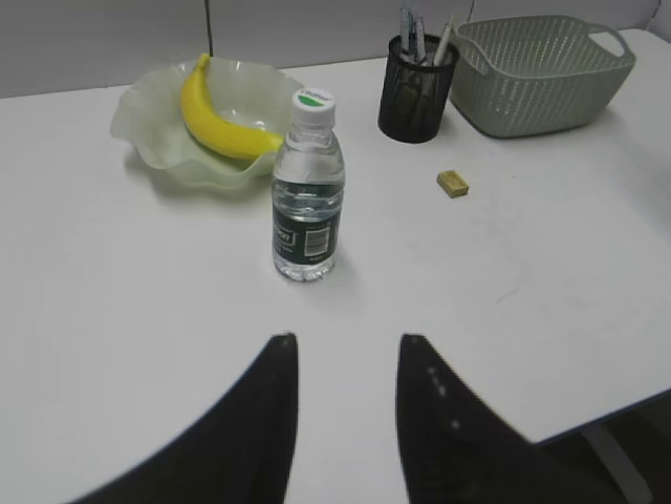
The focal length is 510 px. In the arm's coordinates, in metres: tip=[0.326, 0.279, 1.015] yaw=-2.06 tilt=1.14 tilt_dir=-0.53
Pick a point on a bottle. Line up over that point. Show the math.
Bottle: pixel (306, 189)
Going straight down, the gripper lands: below the picture
Gap right in the picture ≈ -0.011 m
Gap up in the picture ≈ 0.236 m
Picture right, in the arm's axes = (cos(yaw), sin(yaw)) = (cos(-2.06), sin(-2.06)) = (-0.470, -0.883)
Picture up, in the arm's axes = (-sin(yaw), cos(yaw)) = (0.883, -0.470)
Move = gap right * picture right + gap up * picture up = -0.011 * (-0.470, -0.883) + 0.236 * (0.883, -0.470) = (0.214, -0.101) m
Goal = tip + move = (0.326, 0.279) + (0.214, -0.101) = (0.540, 0.178) m
Distance to move = sqrt(0.214^2 + (-0.101)^2) = 0.237 m
Lined up before the move (within 0.02 m)? 0.237 >= 0.02, so no
